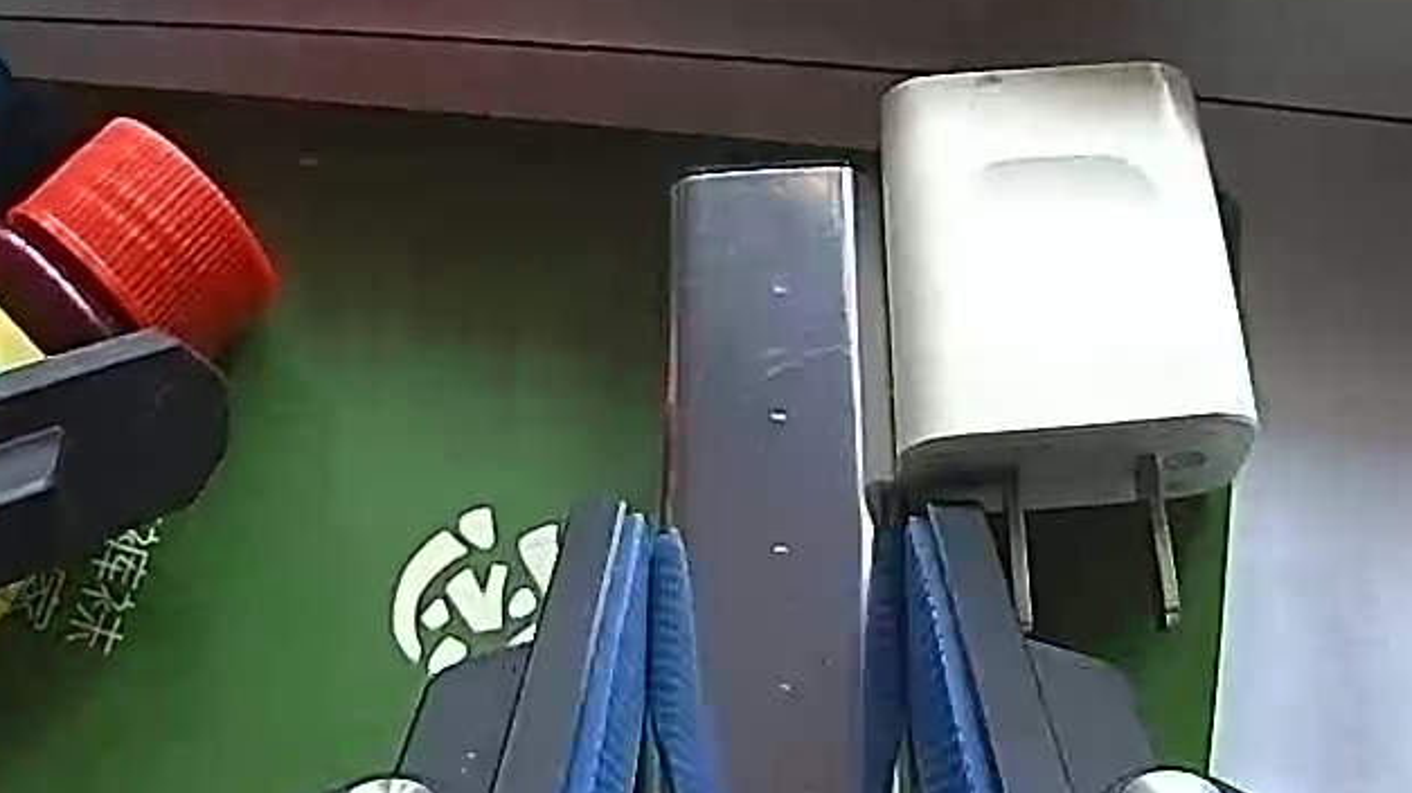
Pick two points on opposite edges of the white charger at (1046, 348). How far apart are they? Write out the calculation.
Actual size ≈ 3.2 cm
Edge pixels: (889, 359), (1242, 336)
Size in the image = √((1242 − 889)² + (359 − 336)²) = 354 px
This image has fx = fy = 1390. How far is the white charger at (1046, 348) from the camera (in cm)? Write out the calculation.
Depth = focal length × actual size ÷ size in the image = 1390 × 3.2 ÷ 354 = 12.6 cm
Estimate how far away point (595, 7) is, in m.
0.161
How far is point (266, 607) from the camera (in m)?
0.136
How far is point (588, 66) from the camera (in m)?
0.165
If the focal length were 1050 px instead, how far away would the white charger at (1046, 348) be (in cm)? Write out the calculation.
Depth = focal length × actual size ÷ size in the image = 1050 × 3.2 ÷ 354 = 9.5 cm
